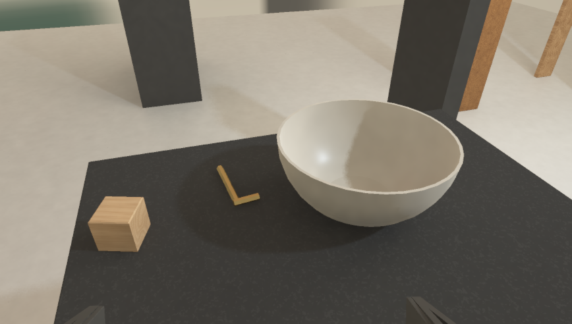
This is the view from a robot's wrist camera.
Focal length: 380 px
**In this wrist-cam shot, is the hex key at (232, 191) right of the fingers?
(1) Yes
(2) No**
2

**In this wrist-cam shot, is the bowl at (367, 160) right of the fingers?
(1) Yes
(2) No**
1

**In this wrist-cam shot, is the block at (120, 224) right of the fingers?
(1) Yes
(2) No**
2

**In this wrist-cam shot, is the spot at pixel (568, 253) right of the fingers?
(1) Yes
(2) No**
1

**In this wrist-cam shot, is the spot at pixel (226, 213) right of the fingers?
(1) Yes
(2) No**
2

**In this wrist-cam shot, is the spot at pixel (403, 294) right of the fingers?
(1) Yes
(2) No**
1

